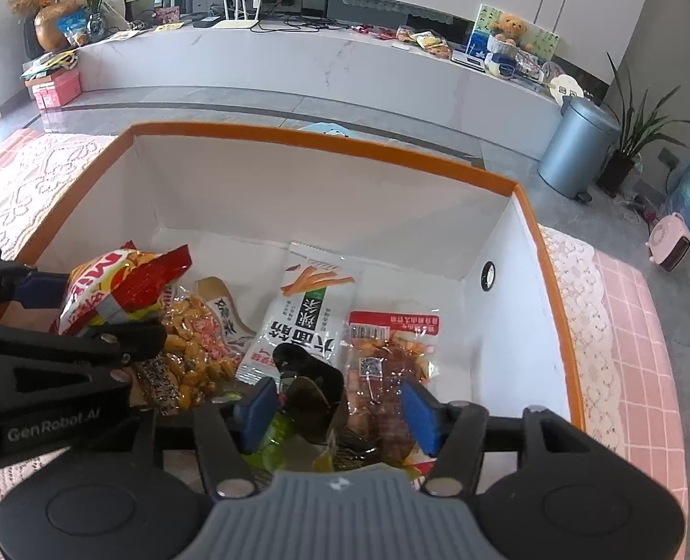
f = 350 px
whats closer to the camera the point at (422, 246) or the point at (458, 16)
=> the point at (422, 246)
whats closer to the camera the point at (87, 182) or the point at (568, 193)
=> the point at (87, 182)
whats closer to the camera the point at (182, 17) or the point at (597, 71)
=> the point at (597, 71)
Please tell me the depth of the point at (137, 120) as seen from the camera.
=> about 1.24 m
